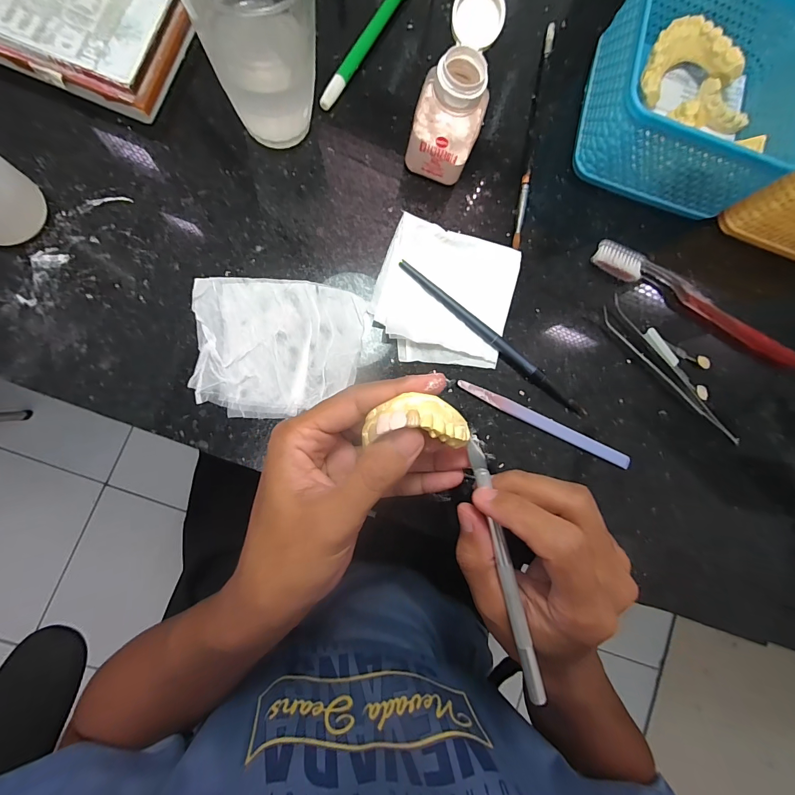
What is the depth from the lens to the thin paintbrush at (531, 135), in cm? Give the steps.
Edge pixels: (550, 22), (514, 249)
Physical size across the view ≈ 17.3 cm
Size in pixels = √((550 − 514)² + (249 − 22)²) = 230 px
Focal length ≈ 370 px
Depth = focal length × physical size / size in pixels = 370 × 17.3 / 230 = 27.8 cm
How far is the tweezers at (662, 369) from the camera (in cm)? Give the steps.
Edge pixels: (602, 308), (739, 439)
Physical size across the view ≈ 14.3 cm
Size in pixels = √((739 − 602)² + (439 − 308)²) = 190 px
Depth = focal length × physical size / size in pixels = 370 × 14.3 / 190 = 27.8 cm
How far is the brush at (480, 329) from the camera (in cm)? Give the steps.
Edge pixels: (400, 260), (582, 416)
Physical size across the view ≈ 16.9 cm
Size in pixels = √((582 − 400)² + (416 − 260)²) = 240 px
Depth = focal length × physical size / size in pixels = 370 × 16.9 / 240 = 26.1 cm
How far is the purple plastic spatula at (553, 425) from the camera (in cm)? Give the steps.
Edge pixels: (456, 382), (630, 465)
Physical size across the view ≈ 13.7 cm
Size in pixels = √((630 − 456)² + (465 − 382)²) = 193 px
Depth = focal length × physical size / size in pixels = 370 × 13.7 / 193 = 26.3 cm
